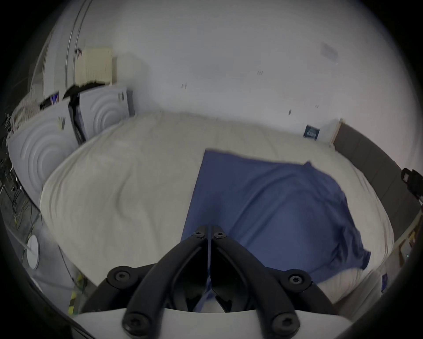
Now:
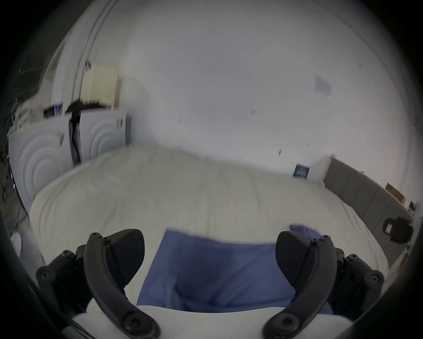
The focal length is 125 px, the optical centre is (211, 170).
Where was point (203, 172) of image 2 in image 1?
[217, 130]
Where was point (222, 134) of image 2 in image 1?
[230, 95]
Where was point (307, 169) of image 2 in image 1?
[317, 130]
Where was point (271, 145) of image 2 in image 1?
[281, 104]
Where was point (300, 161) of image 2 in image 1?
[310, 122]
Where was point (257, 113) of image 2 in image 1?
[264, 72]
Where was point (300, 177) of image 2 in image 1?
[311, 138]
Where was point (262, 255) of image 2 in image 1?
[291, 202]
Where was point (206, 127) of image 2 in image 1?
[213, 89]
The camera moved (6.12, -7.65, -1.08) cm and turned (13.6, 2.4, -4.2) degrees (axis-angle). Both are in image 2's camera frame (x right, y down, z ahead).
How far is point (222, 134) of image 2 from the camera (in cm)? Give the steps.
Same point in image 1: (230, 95)
Lens distortion: too large to triangulate
Estimated depth ≈ 110.1 cm
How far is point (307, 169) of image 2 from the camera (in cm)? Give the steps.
Same point in image 1: (317, 130)
Lens distortion: too large to triangulate
Estimated depth ≈ 105.8 cm
